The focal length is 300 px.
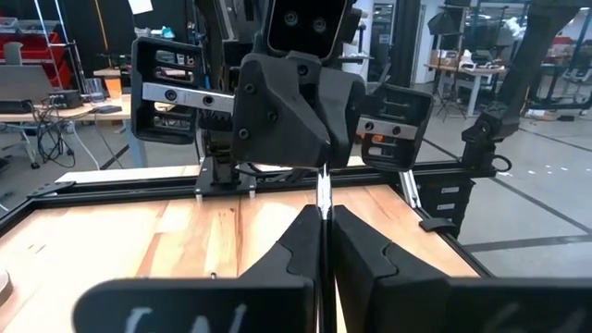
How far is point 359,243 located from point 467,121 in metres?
4.804

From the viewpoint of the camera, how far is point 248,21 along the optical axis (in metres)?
0.237

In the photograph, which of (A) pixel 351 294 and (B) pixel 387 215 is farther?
(B) pixel 387 215

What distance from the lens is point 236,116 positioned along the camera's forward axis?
0.159 m

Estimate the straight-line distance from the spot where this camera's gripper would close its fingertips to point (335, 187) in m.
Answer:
0.565

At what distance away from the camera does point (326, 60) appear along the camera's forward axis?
197 millimetres

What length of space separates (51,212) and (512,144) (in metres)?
4.362

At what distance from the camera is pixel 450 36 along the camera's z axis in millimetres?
4458

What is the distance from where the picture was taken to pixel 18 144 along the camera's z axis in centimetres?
296.3

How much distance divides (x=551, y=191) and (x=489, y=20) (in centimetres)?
307.5

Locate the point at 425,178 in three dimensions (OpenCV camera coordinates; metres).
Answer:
(0.292, 0.022, 0.690)

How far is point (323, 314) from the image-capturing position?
0.276 feet

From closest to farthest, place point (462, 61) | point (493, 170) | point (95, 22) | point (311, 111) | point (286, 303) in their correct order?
point (286, 303), point (311, 111), point (493, 170), point (95, 22), point (462, 61)

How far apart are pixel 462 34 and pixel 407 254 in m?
5.287

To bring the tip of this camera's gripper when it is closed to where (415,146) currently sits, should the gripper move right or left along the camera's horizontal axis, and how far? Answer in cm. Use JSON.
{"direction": "right", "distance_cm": 7.0}

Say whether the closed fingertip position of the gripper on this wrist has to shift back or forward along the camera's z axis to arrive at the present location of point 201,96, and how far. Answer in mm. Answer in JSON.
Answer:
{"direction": "forward", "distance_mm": 58}

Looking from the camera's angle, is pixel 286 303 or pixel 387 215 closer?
pixel 286 303

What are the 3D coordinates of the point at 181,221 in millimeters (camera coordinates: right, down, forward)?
(-210, 94, 538)

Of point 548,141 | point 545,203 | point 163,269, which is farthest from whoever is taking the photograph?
point 548,141

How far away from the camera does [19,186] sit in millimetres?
2375

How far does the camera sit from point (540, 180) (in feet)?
8.888

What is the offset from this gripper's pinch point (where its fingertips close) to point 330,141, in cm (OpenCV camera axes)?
(0.4, -3.1, 2.0)

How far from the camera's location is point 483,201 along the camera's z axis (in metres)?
2.362

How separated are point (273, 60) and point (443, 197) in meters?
0.671

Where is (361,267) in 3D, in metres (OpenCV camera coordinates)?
(0.015, 0.023, 0.069)

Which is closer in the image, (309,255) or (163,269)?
(309,255)

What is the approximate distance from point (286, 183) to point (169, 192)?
24.1 centimetres
